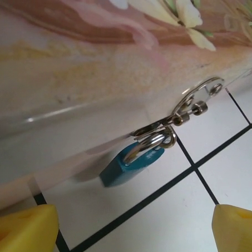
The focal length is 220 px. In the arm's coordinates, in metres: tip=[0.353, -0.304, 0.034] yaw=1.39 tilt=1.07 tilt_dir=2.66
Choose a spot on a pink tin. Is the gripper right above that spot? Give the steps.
Pink tin: at (66, 67)
Where the gripper would land: (111, 222)
Gap right in the picture ~ -0.046 m
Gap up in the picture ~ 0.010 m
Picture right, in the arm's axes = (cos(yaw), sin(yaw)) = (cos(1.39), sin(1.39)) = (0.180, 0.984)
Picture up, in the arm's axes = (-sin(yaw), cos(yaw)) = (-0.984, 0.180)
Move = gap right * picture right + gap up * picture up = -0.046 * (0.180, 0.984) + 0.010 * (-0.984, 0.180) = (-0.018, -0.043) m
Target = tip + move = (0.353, -0.304) + (-0.018, -0.043) = (0.335, -0.347) m
Length of the move = sqrt((-0.018)**2 + (-0.043)**2) = 0.047 m
Lined up (within 0.02 m)? 0.047 >= 0.02, so no
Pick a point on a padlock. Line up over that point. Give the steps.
Padlock: at (133, 163)
Where the gripper would land: (111, 222)
Gap right in the picture ~ -0.006 m (measured in the arm's xy plane; from this camera angle, the point appears right of the landing spot)
Gap up in the picture ~ 0.018 m
Picture right, in the arm's axes = (cos(yaw), sin(yaw)) = (cos(1.39), sin(1.39)) = (0.180, 0.984)
Picture up, in the arm's axes = (-sin(yaw), cos(yaw)) = (-0.984, 0.180)
Move = gap right * picture right + gap up * picture up = -0.006 * (0.180, 0.984) + 0.018 * (-0.984, 0.180) = (-0.019, -0.003) m
Target = tip + move = (0.353, -0.304) + (-0.019, -0.003) = (0.334, -0.307) m
Length of the move = sqrt((-0.019)**2 + (-0.003)**2) = 0.019 m
Already lined up (within 0.02 m)? 0.019 < 0.02, so yes
